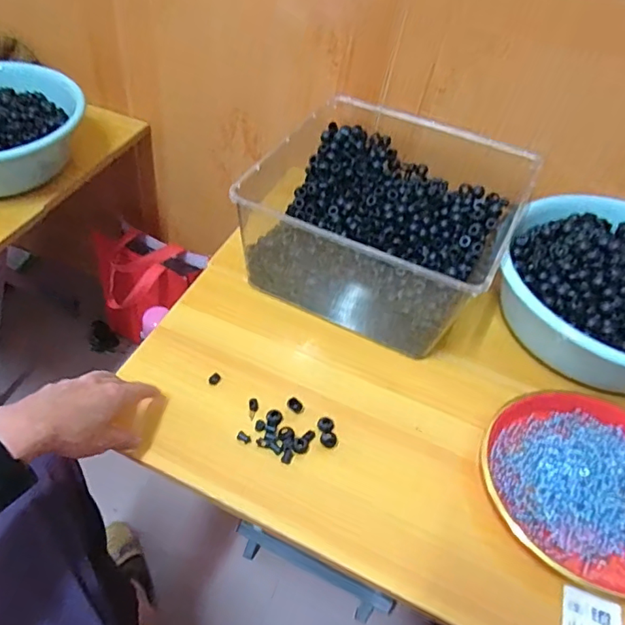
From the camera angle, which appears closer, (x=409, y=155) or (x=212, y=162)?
(x=409, y=155)

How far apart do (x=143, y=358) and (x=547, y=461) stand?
0.443m

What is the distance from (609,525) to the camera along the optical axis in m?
0.522

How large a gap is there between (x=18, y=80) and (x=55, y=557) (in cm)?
71.1

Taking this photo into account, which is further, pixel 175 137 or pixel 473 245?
pixel 175 137

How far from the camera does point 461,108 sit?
75.4cm

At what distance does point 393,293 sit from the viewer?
650 millimetres

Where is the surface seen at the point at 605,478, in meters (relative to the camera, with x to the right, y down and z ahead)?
(0.283, 0.170, 0.552)

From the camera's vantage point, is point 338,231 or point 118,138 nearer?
point 338,231

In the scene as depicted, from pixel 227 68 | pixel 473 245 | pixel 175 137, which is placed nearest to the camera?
pixel 473 245

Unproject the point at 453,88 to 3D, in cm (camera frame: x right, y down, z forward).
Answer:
(16.8, -27.8, 74.2)

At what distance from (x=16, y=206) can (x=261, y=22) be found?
44.1cm

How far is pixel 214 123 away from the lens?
0.886 metres

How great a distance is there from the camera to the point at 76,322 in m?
1.191

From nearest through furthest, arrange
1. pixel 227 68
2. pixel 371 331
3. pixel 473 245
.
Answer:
pixel 371 331
pixel 473 245
pixel 227 68

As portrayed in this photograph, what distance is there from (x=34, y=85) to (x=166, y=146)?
0.749ft

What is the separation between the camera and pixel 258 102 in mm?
847

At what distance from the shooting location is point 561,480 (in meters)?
0.541

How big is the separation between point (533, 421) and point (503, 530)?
0.448 feet

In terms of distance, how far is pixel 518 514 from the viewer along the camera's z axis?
52.6cm

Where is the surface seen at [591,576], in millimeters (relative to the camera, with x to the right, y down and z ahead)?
(250, 246, 497)

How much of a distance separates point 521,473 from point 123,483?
71.9 centimetres

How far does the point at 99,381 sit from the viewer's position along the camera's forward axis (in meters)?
0.462
